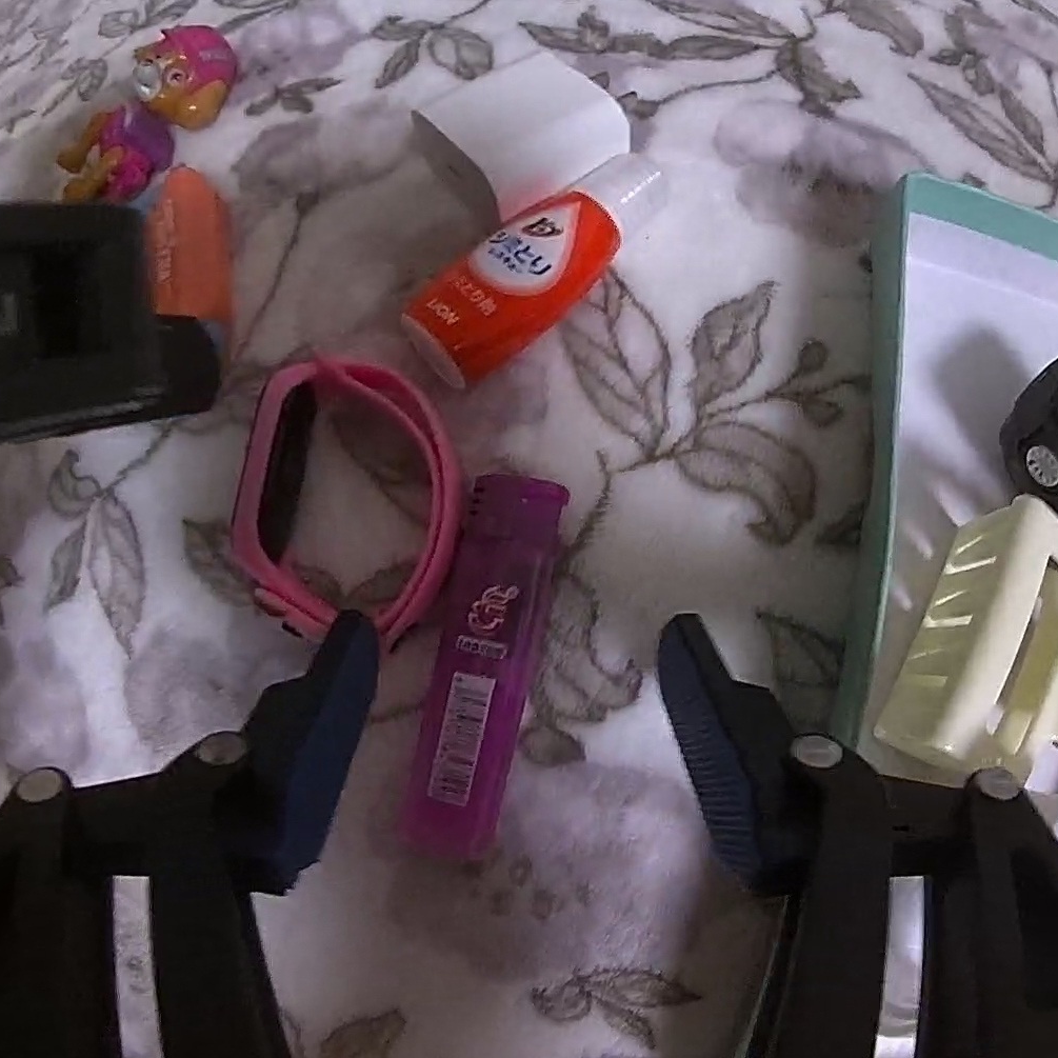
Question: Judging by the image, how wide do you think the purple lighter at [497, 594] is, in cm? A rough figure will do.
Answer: around 2 cm

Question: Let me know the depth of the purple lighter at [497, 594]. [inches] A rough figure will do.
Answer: around 5 in

